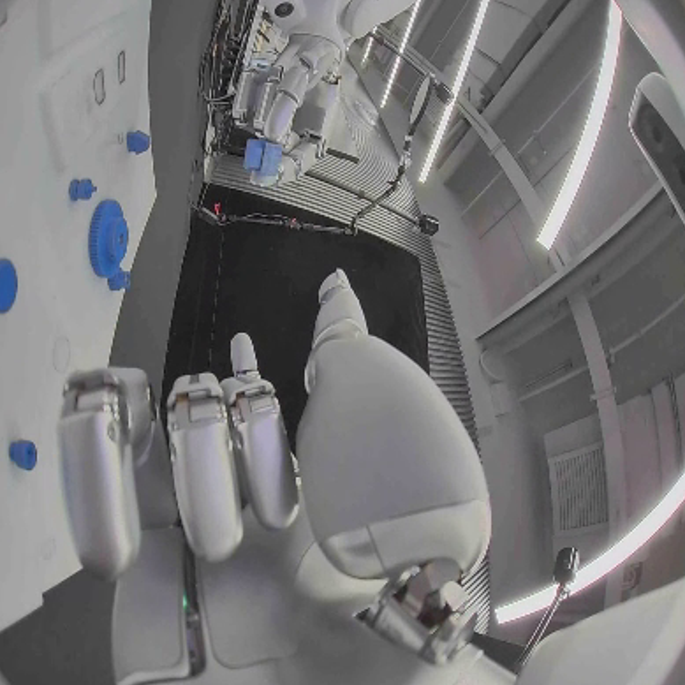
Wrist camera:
Which is closest to the camera between the spot at (495, 331) and the spot at (411, 340)? spot at (411, 340)
Please tell me the depth of the spot at (152, 291) as seen from the camera. Give it in m. Leave out the unit. 0.33
What's the depth to the spot at (300, 192) (m)? Leave out the unit. 1.22
In this picture, how far from the camera is the spot at (446, 162) (m)? Leave out the unit. 2.89
Has the spot at (372, 309) got more than 0.94 meters of space between it and the camera? Answer yes or no. Yes
What's the distance from my viewpoint to the spot at (196, 294) (m)? Leave out the unit. 0.82
